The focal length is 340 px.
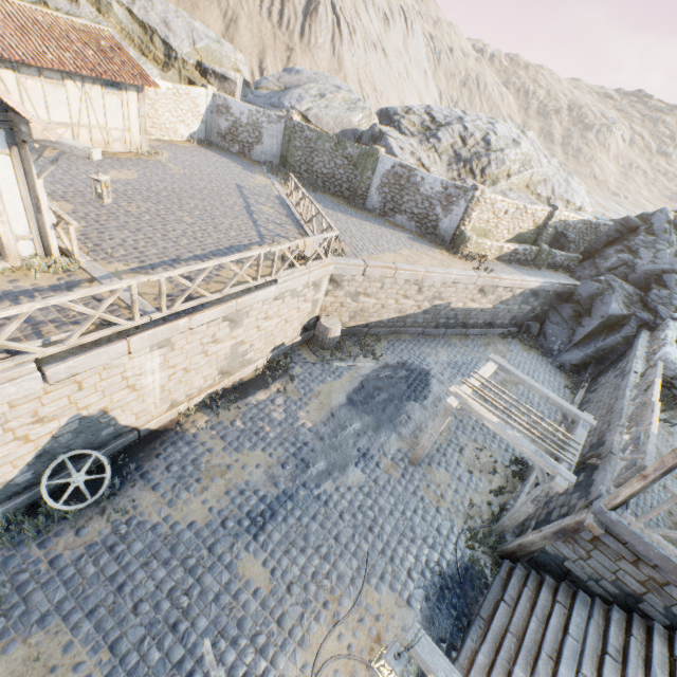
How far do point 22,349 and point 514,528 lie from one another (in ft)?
38.4

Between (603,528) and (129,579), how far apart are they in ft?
30.5

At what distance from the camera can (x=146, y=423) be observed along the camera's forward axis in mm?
8781

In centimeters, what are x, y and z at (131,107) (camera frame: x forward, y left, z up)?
(1592, 973, 1087)

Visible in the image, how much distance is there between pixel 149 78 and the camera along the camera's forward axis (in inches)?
611

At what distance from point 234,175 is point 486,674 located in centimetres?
2144

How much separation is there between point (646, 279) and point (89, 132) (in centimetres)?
2753

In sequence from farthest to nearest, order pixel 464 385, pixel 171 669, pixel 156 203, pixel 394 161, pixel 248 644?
pixel 394 161 → pixel 156 203 → pixel 464 385 → pixel 248 644 → pixel 171 669

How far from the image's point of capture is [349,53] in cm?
4391

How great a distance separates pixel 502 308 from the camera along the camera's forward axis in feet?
58.9

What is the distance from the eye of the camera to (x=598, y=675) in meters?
6.15

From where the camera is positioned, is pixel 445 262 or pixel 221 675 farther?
pixel 445 262

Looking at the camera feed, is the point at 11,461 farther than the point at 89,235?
No

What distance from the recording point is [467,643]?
698 cm

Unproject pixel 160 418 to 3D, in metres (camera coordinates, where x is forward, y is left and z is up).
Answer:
(9.01, 4.74, -2.13)

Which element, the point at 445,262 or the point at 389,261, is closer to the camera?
the point at 389,261

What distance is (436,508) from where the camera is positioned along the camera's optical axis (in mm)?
9445

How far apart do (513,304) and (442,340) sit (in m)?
4.65

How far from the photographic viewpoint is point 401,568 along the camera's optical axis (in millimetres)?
7957

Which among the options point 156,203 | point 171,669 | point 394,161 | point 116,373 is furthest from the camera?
point 394,161

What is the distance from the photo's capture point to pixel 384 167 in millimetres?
18719

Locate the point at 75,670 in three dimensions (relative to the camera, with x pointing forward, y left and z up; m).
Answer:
(5.45, 4.23, -5.34)

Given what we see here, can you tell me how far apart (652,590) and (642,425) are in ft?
11.0
